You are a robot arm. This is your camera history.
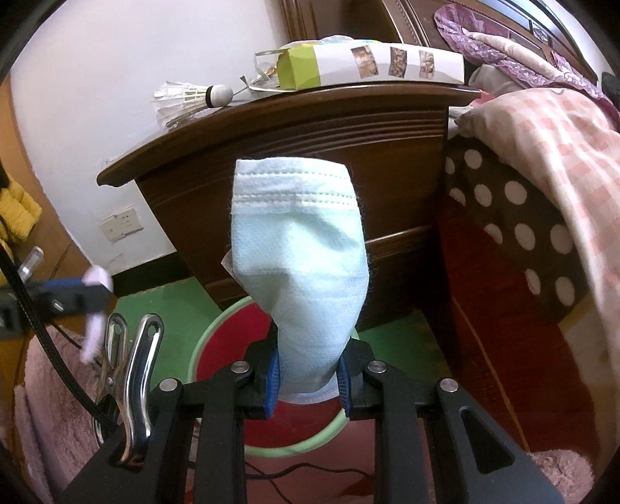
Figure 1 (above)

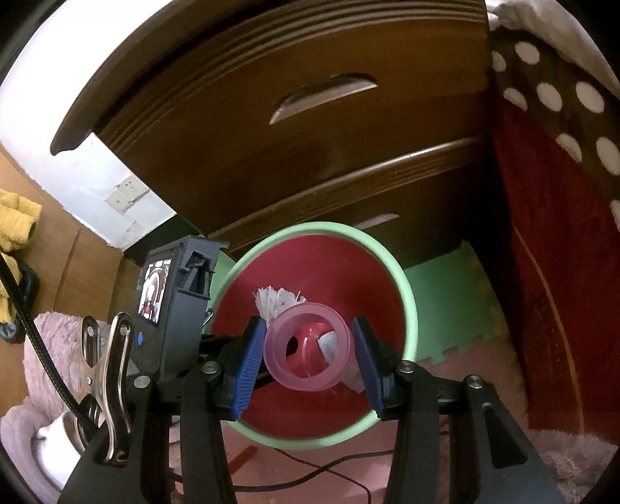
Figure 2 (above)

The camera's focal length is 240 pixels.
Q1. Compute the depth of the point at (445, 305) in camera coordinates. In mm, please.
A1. 419

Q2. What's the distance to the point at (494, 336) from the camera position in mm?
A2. 350

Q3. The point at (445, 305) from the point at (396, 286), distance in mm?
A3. 295

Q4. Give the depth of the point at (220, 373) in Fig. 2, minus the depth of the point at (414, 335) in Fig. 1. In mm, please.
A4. -487

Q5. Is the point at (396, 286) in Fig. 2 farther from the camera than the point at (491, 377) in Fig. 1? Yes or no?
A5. no

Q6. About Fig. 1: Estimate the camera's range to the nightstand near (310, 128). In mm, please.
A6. 236

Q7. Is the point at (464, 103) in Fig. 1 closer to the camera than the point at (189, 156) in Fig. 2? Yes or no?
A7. no

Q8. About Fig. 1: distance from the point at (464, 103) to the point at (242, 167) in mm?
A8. 304

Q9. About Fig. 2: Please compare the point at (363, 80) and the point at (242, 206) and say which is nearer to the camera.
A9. point at (363, 80)

